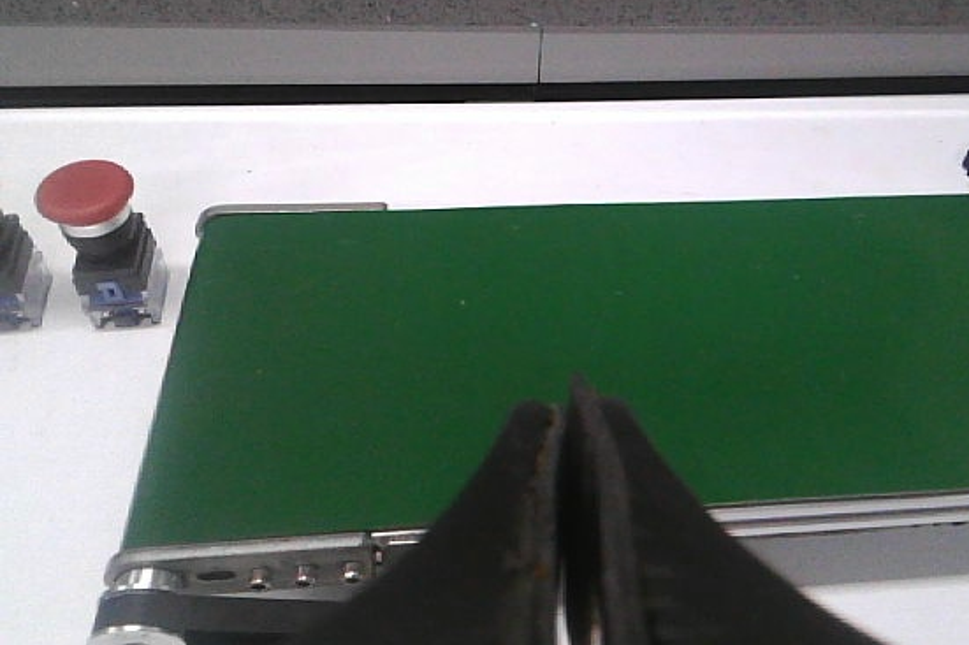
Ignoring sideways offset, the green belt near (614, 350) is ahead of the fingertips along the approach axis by 21 centimetres.
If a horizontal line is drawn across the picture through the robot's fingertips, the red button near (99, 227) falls above it.
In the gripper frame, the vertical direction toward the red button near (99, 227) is down.
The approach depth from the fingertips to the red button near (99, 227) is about 25 centimetres.
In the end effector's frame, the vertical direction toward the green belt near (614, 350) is down.
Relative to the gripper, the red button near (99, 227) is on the left.
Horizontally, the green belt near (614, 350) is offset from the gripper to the right.
